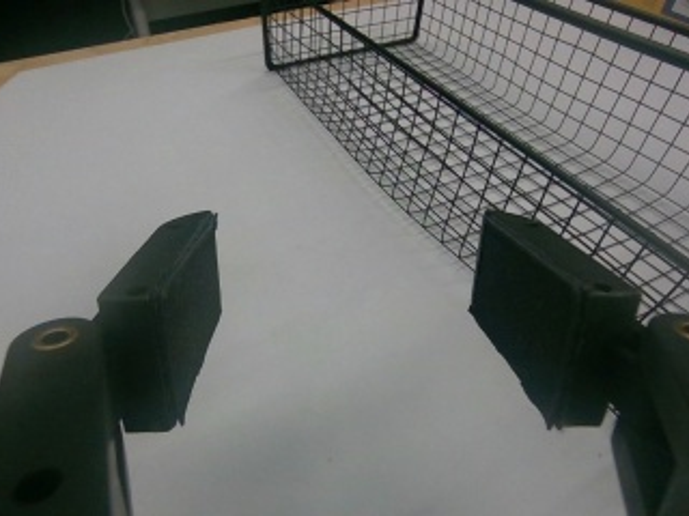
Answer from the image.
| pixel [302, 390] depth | 186 mm |
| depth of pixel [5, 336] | 194 mm |
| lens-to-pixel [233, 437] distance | 170 mm |
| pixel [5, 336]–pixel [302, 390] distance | 132 mm |
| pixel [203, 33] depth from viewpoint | 448 mm |
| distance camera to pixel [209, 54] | 413 mm |
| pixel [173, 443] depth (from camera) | 167 mm |
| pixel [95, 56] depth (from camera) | 401 mm |
